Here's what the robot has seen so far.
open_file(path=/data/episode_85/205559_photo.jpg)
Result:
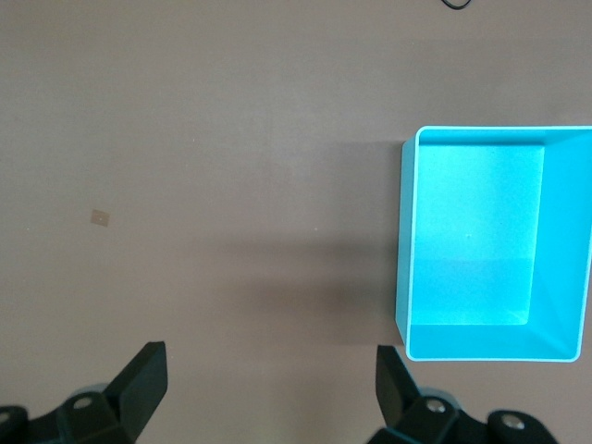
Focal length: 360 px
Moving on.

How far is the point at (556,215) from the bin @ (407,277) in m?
0.244m
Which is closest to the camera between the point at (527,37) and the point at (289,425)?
the point at (527,37)
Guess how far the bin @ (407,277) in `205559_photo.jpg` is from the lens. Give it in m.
0.505m
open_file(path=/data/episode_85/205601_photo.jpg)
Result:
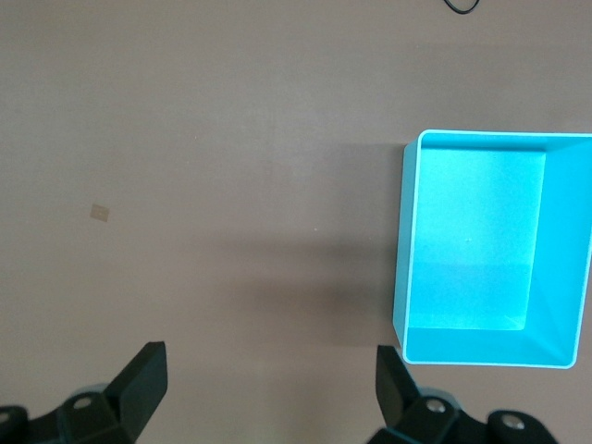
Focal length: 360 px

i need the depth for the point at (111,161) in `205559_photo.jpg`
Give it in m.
0.568m
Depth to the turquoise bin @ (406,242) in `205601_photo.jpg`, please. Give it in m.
0.517m
